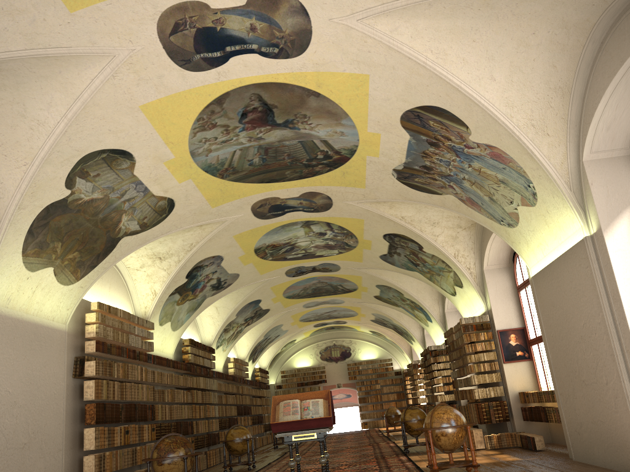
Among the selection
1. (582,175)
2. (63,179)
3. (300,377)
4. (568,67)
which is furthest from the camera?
(300,377)

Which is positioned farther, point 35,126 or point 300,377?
point 300,377

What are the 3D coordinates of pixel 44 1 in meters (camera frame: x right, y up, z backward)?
(-3.60, 3.27, -7.26)

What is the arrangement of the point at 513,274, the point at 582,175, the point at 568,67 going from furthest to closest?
the point at 513,274 > the point at 582,175 > the point at 568,67

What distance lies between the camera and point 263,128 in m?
11.8

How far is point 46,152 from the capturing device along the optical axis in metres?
9.67

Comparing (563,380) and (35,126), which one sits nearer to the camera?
(35,126)

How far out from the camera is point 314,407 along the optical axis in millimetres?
11247

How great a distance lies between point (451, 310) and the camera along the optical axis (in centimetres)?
2458

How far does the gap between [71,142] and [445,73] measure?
6714mm

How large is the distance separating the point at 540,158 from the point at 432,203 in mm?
4765

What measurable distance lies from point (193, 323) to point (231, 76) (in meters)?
16.3

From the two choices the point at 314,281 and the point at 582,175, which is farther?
the point at 314,281

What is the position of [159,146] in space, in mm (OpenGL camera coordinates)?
(-3230, 2088, -11343)

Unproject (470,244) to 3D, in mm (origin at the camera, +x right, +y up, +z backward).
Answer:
(4836, 62, -16981)

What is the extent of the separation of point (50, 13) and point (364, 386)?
37.2 meters

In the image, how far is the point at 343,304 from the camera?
1260 inches

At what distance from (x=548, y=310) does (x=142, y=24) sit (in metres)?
9.69

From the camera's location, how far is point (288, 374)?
41.0 metres

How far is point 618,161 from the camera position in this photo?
31.2 ft

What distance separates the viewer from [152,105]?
10.1m

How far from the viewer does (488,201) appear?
1234cm

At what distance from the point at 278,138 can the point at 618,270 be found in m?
7.26
